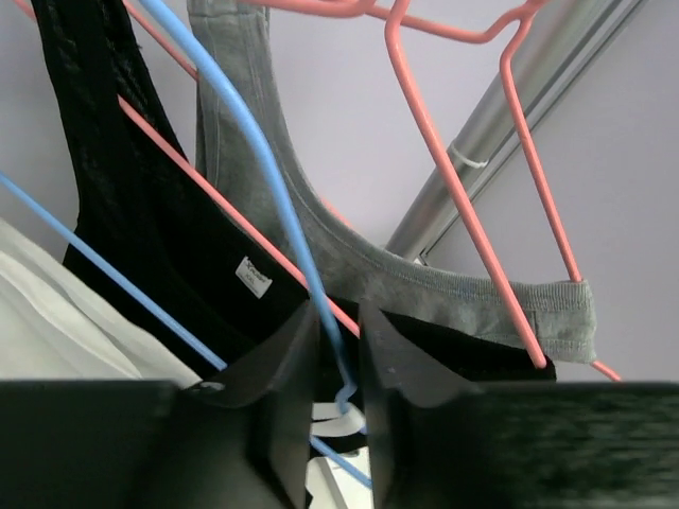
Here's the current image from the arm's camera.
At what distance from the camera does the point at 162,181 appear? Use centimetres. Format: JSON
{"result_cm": 22.7}
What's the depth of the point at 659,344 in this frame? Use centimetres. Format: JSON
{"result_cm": 47.8}
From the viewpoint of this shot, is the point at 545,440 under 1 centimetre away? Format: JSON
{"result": false}
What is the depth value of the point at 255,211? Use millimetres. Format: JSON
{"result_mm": 256}
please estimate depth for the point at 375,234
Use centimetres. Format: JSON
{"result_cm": 65.0}
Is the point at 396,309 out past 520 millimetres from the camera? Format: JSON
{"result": false}
